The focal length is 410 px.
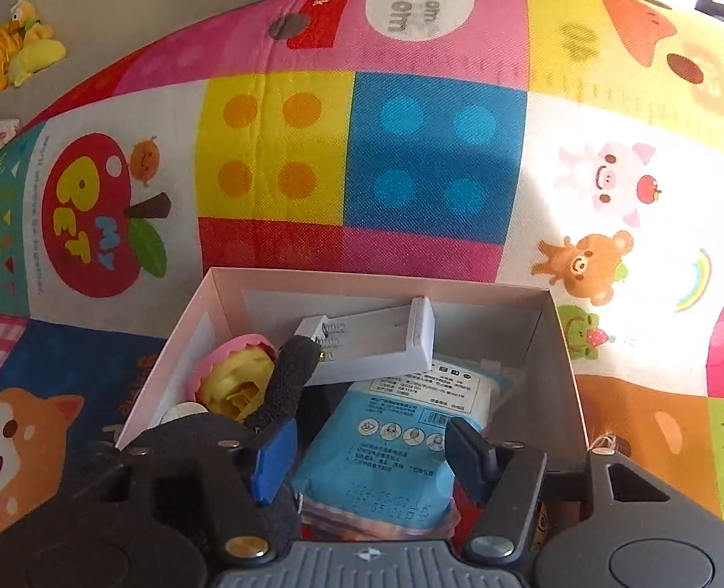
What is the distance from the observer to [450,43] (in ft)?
0.706

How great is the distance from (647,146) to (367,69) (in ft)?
0.588

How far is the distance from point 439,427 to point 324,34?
0.239 m

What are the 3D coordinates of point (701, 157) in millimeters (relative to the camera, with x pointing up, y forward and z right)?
(96, 196, 223)

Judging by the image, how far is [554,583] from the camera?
0.041m

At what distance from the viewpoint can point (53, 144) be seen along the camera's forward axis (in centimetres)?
27.2

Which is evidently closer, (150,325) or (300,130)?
(300,130)

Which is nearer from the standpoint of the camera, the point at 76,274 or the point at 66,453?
the point at 66,453

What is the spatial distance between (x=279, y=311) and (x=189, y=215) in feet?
0.317

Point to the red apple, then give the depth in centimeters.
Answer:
(90, 217), 27.4 centimeters

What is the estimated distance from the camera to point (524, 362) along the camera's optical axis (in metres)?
0.232

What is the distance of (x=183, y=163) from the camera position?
9.90 inches

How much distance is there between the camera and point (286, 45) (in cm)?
23.4

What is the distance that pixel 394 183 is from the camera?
0.785ft

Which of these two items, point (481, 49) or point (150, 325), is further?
point (150, 325)

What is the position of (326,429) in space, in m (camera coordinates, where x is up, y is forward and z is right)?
(-0.061, 0.182, -0.016)

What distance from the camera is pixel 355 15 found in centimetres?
22.8

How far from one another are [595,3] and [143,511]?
1.131 ft
